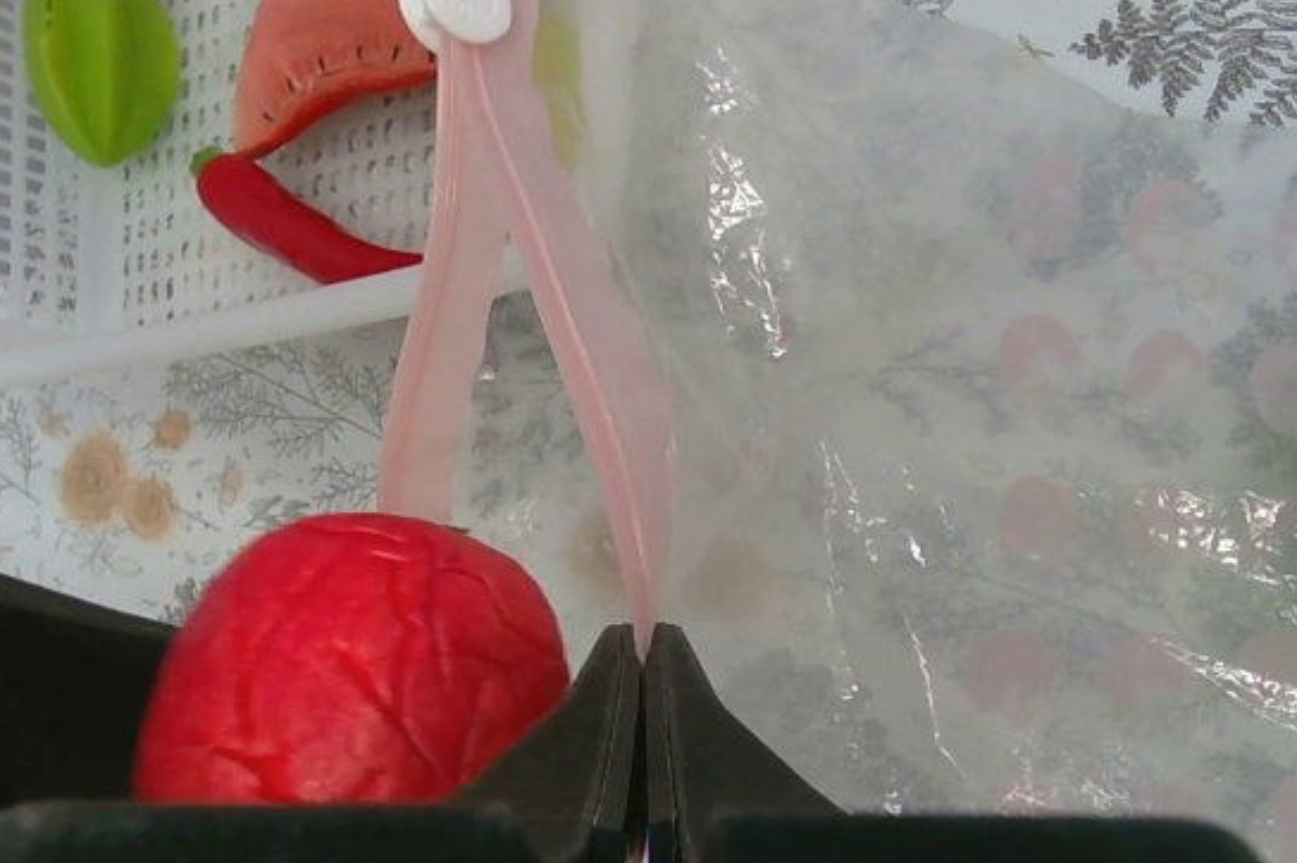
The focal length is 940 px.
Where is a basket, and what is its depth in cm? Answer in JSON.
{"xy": [41, 265], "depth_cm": 42.9}
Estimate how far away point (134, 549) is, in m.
0.44
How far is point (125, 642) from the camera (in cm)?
16.3
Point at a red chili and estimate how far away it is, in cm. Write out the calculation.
Position in the image: (241, 194)
Opposite edges: (280, 259), (309, 207)
Apparent size = sqrt((309 - 280)^2 + (259 - 207)^2) = 60 px
True size ≈ 2.4 cm
Distance = focal length * true size / apparent size = 940 * 2.4 / 60 = 37.6 cm
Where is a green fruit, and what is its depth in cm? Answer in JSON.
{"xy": [98, 41], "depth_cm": 40.1}
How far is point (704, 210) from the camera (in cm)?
34.6
